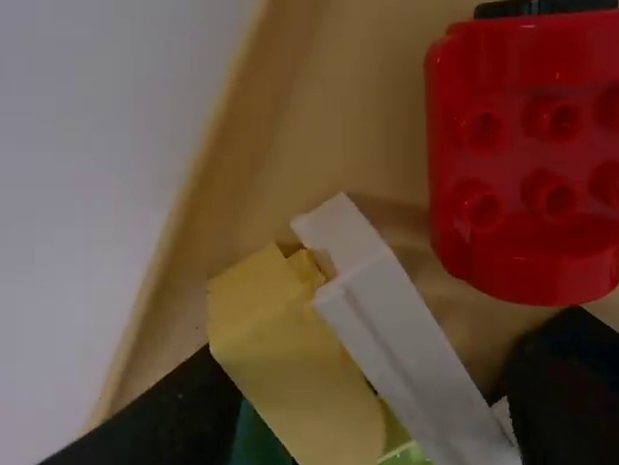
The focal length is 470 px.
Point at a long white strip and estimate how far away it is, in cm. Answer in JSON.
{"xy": [373, 306], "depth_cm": 8.0}
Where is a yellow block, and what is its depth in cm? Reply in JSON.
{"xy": [272, 344], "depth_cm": 8.5}
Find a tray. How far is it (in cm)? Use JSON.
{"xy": [320, 118], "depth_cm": 10.6}
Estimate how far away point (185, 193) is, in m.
0.096
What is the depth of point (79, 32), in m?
0.095
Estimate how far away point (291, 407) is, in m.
0.088
